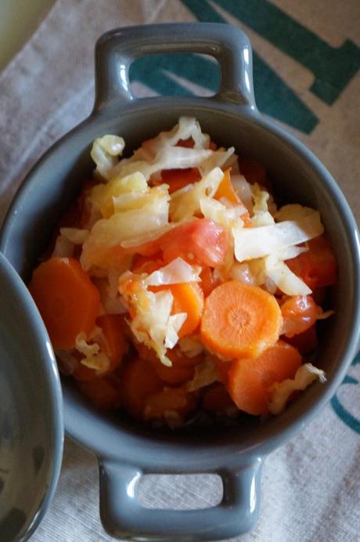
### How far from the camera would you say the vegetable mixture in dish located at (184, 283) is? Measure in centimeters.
33.0 centimeters

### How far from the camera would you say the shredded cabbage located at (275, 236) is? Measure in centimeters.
34.0 centimeters

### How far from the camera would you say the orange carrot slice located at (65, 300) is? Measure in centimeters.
34.1 centimeters

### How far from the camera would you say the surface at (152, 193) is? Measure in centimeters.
33.8 centimeters

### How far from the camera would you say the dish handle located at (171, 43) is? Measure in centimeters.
34.0 centimeters

